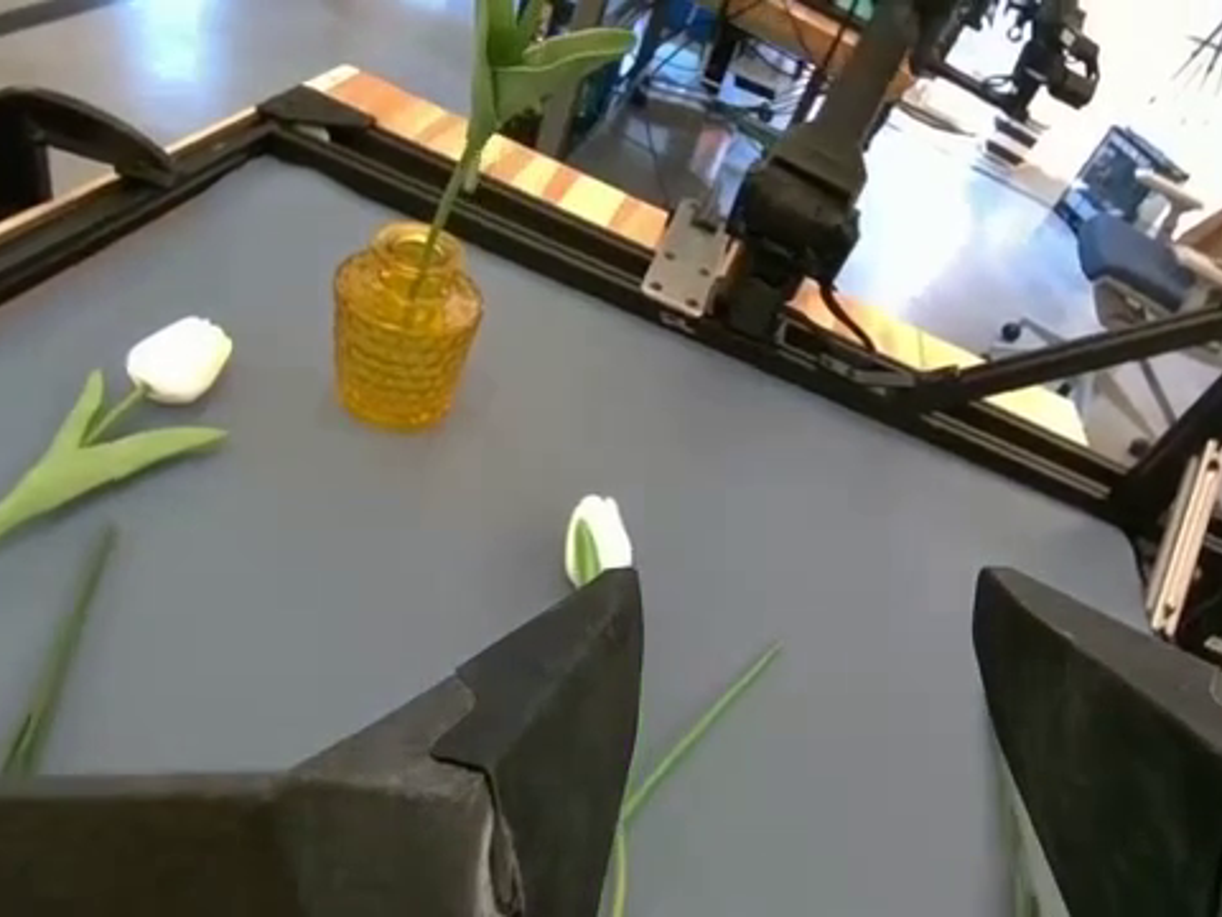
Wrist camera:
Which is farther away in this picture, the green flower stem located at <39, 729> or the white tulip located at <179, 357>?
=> The white tulip
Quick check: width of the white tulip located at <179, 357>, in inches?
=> About 1.9 inches
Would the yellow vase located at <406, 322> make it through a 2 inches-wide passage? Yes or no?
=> No
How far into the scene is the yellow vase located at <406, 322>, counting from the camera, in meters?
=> About 0.406 meters
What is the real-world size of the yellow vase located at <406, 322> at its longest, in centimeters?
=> About 10.8 centimeters
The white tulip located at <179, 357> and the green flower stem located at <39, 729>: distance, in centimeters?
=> About 18.0 centimeters
